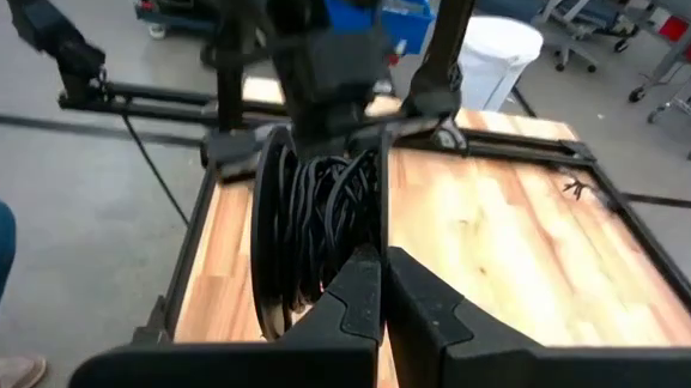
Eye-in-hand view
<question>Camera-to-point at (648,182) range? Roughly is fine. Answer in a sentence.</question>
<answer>I'd say 231 centimetres.</answer>
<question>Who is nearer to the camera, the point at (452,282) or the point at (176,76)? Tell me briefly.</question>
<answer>The point at (452,282), I think.</answer>
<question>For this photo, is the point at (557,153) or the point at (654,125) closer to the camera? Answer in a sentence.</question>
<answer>The point at (557,153) is nearer the lens.</answer>
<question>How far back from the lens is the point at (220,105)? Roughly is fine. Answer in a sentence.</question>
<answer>It's about 66 centimetres away.</answer>
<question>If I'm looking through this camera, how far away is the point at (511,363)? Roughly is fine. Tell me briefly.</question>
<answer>Around 4 centimetres.</answer>
